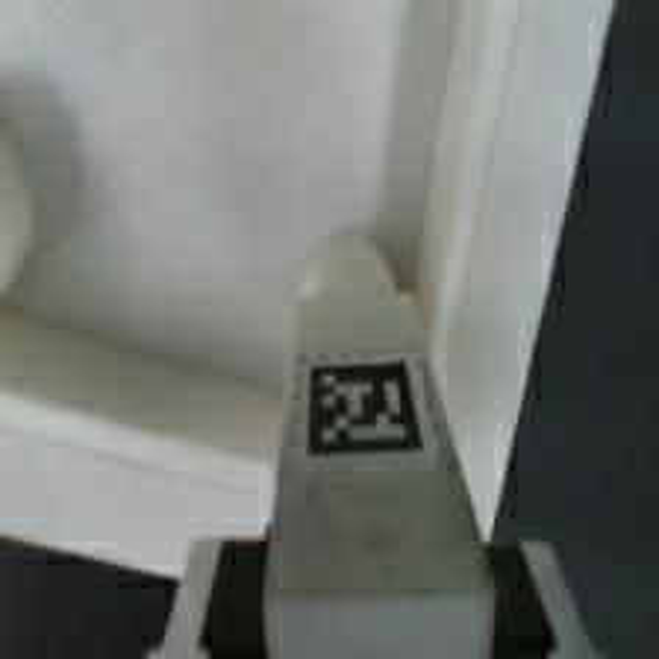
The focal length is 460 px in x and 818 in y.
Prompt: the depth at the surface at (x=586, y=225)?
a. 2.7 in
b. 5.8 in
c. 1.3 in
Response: b.

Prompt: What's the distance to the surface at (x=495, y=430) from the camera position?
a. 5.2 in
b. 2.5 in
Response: a.

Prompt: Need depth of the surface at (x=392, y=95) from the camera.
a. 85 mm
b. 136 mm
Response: b.

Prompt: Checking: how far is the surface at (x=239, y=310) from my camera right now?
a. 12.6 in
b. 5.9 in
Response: b.

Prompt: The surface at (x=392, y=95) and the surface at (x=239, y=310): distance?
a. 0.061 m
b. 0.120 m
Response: a.

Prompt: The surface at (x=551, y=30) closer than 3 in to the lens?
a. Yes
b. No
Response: b.

